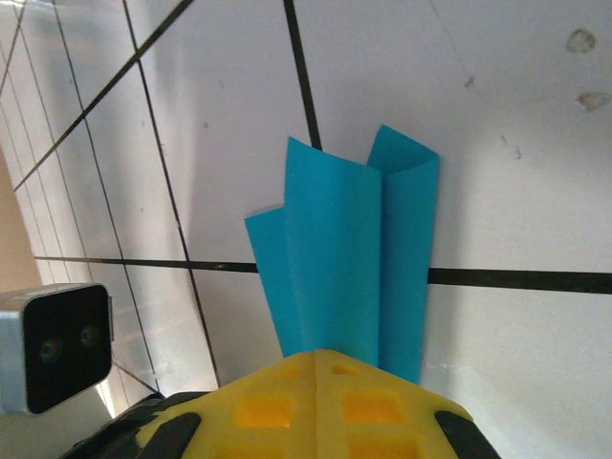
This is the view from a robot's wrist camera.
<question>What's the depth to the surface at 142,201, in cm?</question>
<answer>Around 20.8 centimeters.</answer>
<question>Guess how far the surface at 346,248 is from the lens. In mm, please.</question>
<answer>Around 84 millimeters.</answer>
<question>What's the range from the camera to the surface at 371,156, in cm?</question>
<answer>Around 9.4 centimeters.</answer>
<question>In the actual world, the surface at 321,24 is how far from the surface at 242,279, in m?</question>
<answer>Around 0.097 meters.</answer>
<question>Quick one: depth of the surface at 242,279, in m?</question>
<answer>Around 0.153 meters.</answer>
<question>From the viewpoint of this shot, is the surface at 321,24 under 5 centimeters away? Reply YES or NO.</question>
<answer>NO.</answer>
